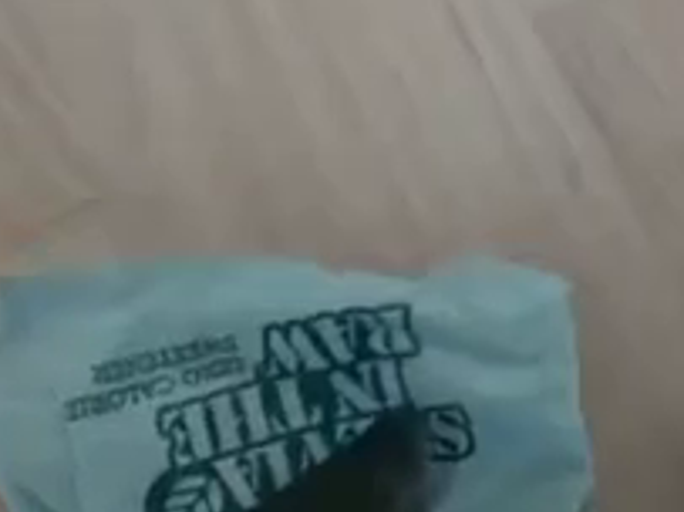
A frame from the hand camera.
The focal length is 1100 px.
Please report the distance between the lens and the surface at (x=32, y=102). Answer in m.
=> 0.118
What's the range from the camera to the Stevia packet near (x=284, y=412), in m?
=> 0.111
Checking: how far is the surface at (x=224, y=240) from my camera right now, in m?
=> 0.115
